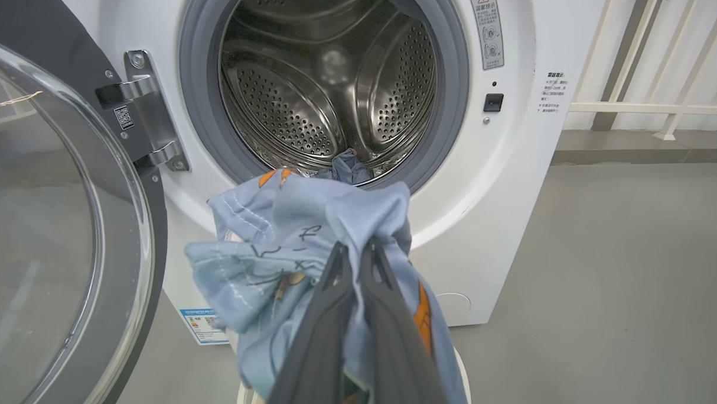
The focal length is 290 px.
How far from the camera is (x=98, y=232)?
24.0cm

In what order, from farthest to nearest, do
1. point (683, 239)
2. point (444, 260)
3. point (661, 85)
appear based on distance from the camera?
1. point (661, 85)
2. point (683, 239)
3. point (444, 260)

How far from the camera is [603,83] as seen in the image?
1.225 metres

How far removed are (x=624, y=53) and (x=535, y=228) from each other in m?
0.978

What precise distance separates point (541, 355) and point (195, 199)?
65.8 cm

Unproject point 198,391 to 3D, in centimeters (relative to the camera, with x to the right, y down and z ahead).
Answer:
(-28.0, 33.2, 50.9)

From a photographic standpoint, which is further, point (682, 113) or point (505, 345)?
point (682, 113)

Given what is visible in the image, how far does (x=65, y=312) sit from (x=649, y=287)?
3.435 ft

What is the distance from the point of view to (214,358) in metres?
0.559

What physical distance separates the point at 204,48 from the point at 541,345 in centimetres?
73.2

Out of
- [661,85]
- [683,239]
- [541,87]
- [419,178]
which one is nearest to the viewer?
[541,87]

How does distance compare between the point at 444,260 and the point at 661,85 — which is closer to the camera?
the point at 444,260

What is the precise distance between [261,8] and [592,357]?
3.006ft

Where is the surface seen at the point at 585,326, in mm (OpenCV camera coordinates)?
(476, 262, 588)

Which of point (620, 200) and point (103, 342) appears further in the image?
point (620, 200)

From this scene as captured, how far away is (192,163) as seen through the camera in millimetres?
364

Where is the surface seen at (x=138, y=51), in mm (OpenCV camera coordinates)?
(-223, -152, 287)

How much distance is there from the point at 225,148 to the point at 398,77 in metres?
0.414

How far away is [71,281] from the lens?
23.0 cm

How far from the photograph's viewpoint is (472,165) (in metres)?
0.393

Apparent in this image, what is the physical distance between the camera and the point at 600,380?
1.636 feet

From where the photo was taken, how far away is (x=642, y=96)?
4.053ft

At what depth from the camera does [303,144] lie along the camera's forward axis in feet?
2.226
